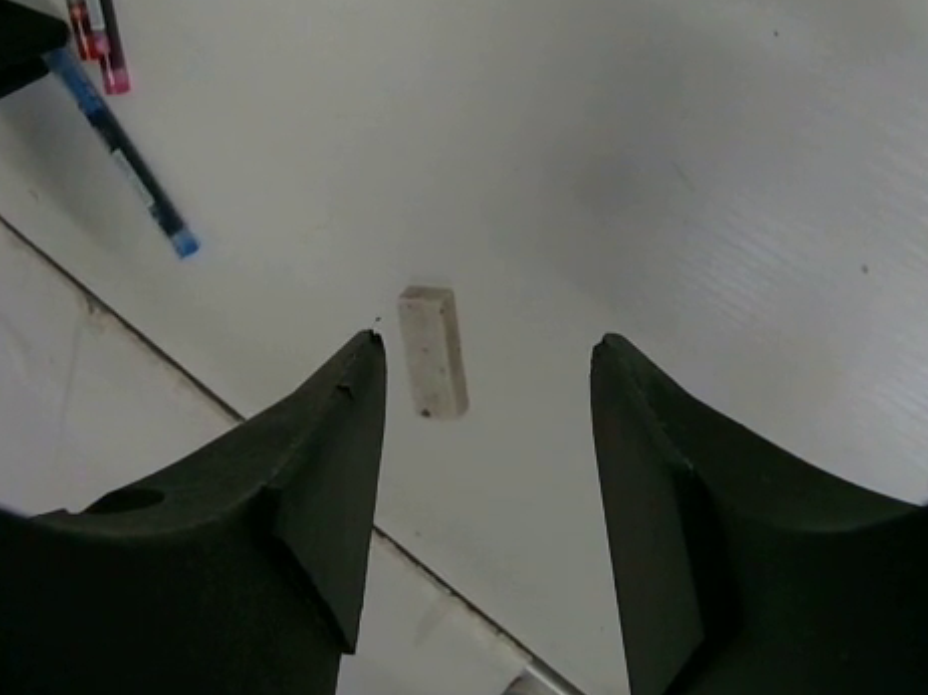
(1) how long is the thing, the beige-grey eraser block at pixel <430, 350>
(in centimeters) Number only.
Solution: 5.7
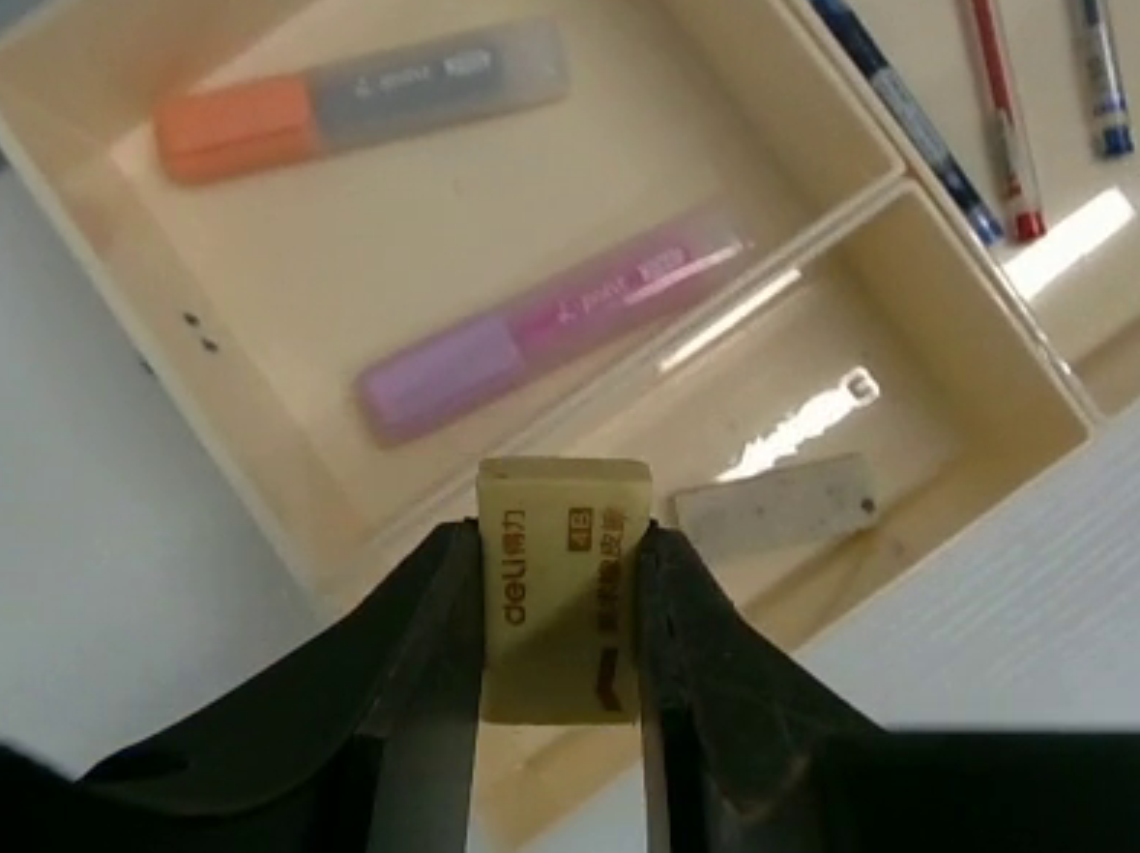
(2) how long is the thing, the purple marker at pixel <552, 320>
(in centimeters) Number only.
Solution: 11.5
